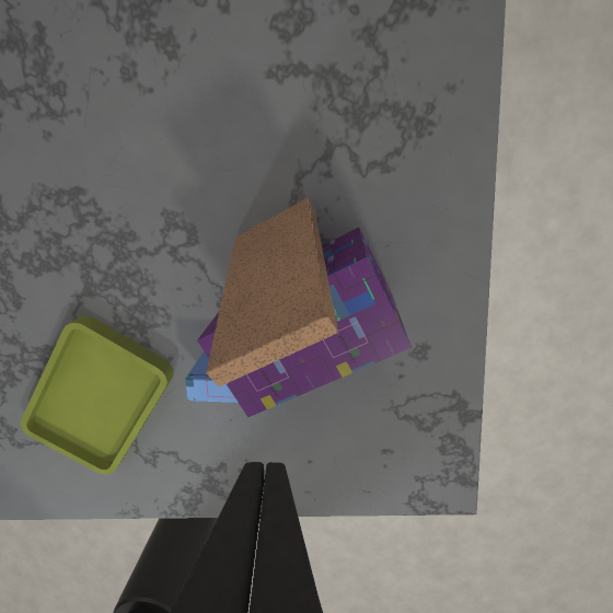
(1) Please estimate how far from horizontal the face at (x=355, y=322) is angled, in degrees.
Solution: 0°
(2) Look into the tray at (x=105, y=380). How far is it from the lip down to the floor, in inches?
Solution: 0.5 inches
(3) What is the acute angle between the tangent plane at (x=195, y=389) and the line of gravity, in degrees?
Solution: 90°
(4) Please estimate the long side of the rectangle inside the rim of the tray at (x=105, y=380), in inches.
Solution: 5.6 inches
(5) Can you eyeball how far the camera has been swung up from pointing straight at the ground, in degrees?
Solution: 21°
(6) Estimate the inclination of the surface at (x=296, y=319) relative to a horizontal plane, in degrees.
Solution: 75°
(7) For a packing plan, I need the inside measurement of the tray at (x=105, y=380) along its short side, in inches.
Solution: 3.8 inches
